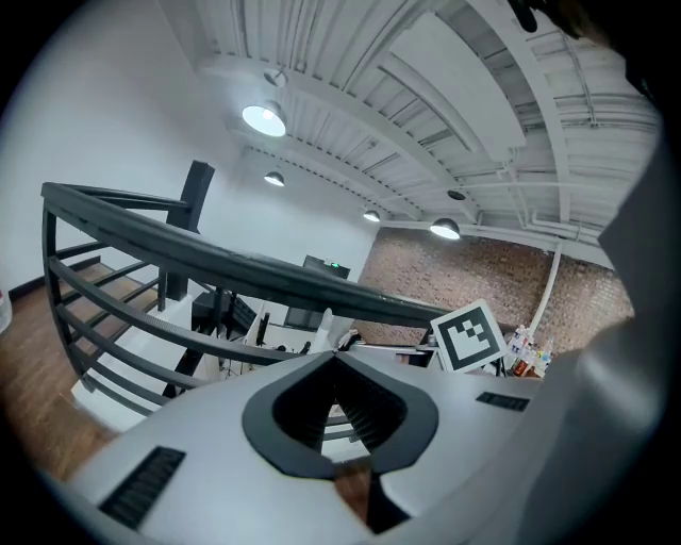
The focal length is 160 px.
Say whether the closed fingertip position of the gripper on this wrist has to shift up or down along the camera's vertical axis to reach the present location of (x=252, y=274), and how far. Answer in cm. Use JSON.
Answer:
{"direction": "up", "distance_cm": 4.4}

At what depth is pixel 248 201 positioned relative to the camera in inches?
183.46

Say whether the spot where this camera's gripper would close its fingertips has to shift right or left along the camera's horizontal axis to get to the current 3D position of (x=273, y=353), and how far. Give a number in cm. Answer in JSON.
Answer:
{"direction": "left", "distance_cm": 17.5}

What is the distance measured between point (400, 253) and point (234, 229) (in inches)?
221.68

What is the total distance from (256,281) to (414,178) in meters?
4.050

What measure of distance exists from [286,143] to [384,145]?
227.8cm

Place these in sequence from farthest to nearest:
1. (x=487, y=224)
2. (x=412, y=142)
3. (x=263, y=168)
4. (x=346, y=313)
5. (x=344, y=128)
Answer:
(x=263, y=168) > (x=487, y=224) > (x=344, y=128) > (x=412, y=142) > (x=346, y=313)

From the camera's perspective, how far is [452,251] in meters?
3.588

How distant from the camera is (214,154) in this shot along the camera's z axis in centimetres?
268.2

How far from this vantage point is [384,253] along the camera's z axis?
19.662ft

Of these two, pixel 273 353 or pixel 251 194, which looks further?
pixel 251 194

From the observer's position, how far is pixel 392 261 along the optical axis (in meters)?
5.518

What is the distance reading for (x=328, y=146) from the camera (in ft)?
10.432

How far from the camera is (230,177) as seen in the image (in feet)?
12.881

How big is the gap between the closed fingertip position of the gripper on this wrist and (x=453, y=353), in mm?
117

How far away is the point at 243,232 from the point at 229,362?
3.972 m

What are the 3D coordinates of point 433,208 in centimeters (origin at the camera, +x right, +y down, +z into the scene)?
(279.9, -182.4, 425.1)

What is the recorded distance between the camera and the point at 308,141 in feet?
10.429

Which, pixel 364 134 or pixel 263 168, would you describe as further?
pixel 263 168

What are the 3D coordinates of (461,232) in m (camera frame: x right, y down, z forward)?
(3.000, -0.902, 3.383)

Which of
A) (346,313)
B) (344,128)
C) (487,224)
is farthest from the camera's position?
(487,224)

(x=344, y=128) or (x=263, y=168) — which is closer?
(x=344, y=128)

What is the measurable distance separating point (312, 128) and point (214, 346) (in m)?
3.860

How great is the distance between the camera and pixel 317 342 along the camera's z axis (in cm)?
30.9

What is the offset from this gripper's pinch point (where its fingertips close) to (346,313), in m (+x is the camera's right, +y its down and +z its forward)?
(0.006, 0.047, 0.244)

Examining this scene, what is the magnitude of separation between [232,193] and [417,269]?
6289mm

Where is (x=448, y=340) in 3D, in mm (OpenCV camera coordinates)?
(115, 76, 144)
